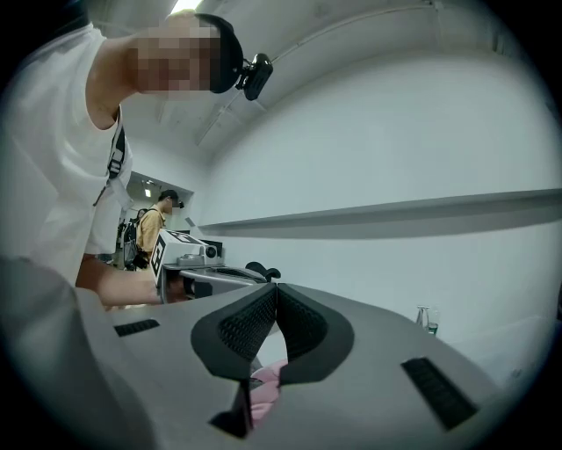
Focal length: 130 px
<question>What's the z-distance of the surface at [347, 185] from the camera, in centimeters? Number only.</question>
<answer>67.3</answer>
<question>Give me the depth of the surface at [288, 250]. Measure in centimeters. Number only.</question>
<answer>102.1</answer>
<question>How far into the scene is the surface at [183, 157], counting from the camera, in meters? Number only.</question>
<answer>2.076</answer>
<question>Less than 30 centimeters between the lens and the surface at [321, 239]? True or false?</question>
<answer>False.</answer>
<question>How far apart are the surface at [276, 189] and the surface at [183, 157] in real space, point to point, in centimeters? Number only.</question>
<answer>227.1</answer>
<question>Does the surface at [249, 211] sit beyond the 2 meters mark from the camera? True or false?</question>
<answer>False.</answer>
